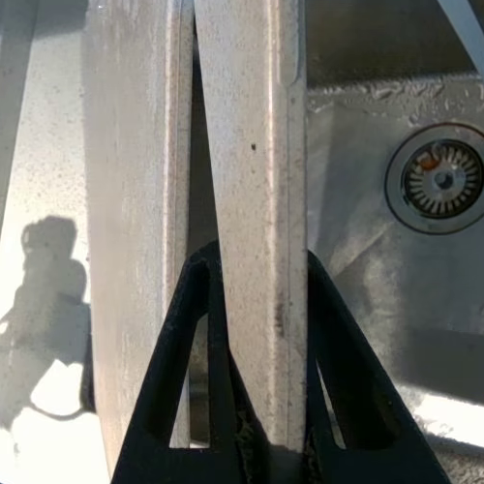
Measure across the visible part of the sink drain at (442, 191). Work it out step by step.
True size ≈ 11.4 cm
Edge pixels: (442, 125), (442, 233)
Size in pixels = 233 - 125 = 108 px
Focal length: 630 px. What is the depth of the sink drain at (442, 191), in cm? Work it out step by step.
Depth = focal length · true size / size in pixels = 630 · 11.4 / 108 = 66.5 cm
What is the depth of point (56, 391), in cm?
63.0
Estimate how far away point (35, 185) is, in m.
0.69
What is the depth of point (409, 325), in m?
0.64
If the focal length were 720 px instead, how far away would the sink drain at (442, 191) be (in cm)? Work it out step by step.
Depth = focal length · true size / size in pixels = 720 · 11.4 / 108 = 76.0 cm
